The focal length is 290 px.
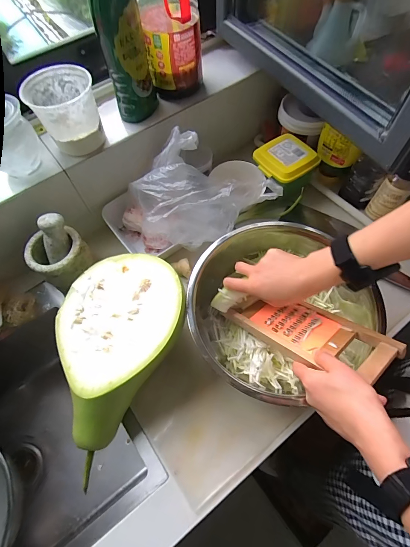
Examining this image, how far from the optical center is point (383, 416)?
0.944 feet

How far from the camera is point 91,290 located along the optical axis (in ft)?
1.618

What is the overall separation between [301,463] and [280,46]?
3.489 ft

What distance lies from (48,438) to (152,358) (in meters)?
0.488

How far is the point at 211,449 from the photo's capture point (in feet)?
1.540

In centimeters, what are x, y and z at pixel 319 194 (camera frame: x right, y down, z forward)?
(26.9, -18.5, 68.2)

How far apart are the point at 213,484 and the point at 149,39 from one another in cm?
75.5

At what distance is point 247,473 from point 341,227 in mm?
524

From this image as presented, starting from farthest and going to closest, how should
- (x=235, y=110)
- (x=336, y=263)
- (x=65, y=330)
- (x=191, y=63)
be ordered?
(x=235, y=110)
(x=191, y=63)
(x=65, y=330)
(x=336, y=263)

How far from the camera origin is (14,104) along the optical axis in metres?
0.474

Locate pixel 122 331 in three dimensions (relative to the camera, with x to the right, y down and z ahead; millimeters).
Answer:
(-126, 90, 446)

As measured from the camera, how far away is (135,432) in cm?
48.9

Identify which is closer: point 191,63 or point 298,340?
point 298,340

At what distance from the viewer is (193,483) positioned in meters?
0.439

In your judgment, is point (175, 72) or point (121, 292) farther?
point (175, 72)

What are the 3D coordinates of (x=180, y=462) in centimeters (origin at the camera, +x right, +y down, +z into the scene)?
(-3.9, 29.8, 45.7)

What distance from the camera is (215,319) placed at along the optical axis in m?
0.548

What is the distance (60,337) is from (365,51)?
0.832m

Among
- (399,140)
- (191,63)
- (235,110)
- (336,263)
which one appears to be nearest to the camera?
(336,263)

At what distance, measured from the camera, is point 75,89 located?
20.88 inches

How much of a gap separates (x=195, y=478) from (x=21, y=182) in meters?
0.587

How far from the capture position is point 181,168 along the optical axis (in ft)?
1.590
